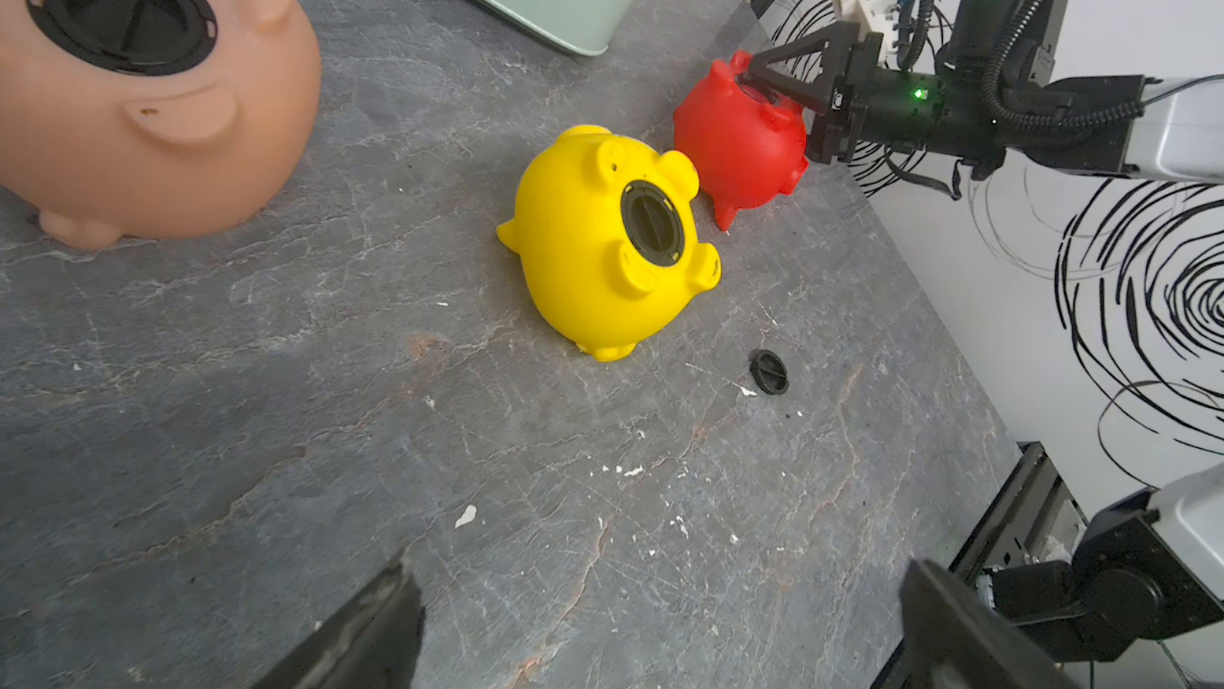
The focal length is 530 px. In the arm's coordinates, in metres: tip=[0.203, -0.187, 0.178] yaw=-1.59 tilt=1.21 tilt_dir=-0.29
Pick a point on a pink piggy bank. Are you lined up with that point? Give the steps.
Pink piggy bank: at (112, 74)
Spot straight below the gripper: (399, 650)
Gap right in the picture ~ -0.143 m
Gap up in the picture ~ 0.127 m
Picture right, in the arm's axes = (cos(yaw), sin(yaw)) = (cos(-1.59), sin(-1.59)) = (-0.019, -1.000)
Picture up, in the arm's axes = (-sin(yaw), cos(yaw)) = (1.000, -0.019)
Move = gap right * picture right + gap up * picture up = -0.143 * (-0.019, -1.000) + 0.127 * (1.000, -0.019) = (0.130, 0.141) m
Goal = tip + move = (0.203, -0.187) + (0.130, 0.141) = (0.333, -0.046) m
Length of the move = sqrt(0.130**2 + 0.141**2) = 0.192 m
Lined up (within 0.02 m)? 0.192 >= 0.02, so no
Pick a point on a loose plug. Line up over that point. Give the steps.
Loose plug: at (767, 372)
Spot straight below the gripper: (399, 650)
Gap right in the picture ~ 0.227 m
Gap up in the picture ~ 0.182 m
Picture right, in the arm's axes = (cos(yaw), sin(yaw)) = (cos(-1.59), sin(-1.59)) = (-0.019, -1.000)
Picture up, in the arm's axes = (-sin(yaw), cos(yaw)) = (1.000, -0.019)
Move = gap right * picture right + gap up * picture up = 0.227 * (-0.019, -1.000) + 0.182 * (1.000, -0.019) = (0.178, -0.230) m
Goal = tip + move = (0.203, -0.187) + (0.178, -0.230) = (0.381, -0.417) m
Length of the move = sqrt(0.178**2 + (-0.230)**2) = 0.291 m
Already lined up (within 0.02 m)? 0.291 >= 0.02, so no
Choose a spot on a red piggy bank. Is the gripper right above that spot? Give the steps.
Red piggy bank: at (742, 147)
Spot straight below the gripper: (399, 650)
Gap right in the picture ~ 0.157 m
Gap up in the picture ~ 0.323 m
Picture right, in the arm's axes = (cos(yaw), sin(yaw)) = (cos(-1.59), sin(-1.59)) = (-0.019, -1.000)
Picture up, in the arm's axes = (-sin(yaw), cos(yaw)) = (1.000, -0.019)
Move = gap right * picture right + gap up * picture up = 0.157 * (-0.019, -1.000) + 0.323 * (1.000, -0.019) = (0.320, -0.163) m
Goal = tip + move = (0.203, -0.187) + (0.320, -0.163) = (0.523, -0.350) m
Length of the move = sqrt(0.320**2 + (-0.163)**2) = 0.359 m
Lined up (within 0.02 m)? 0.359 >= 0.02, so no
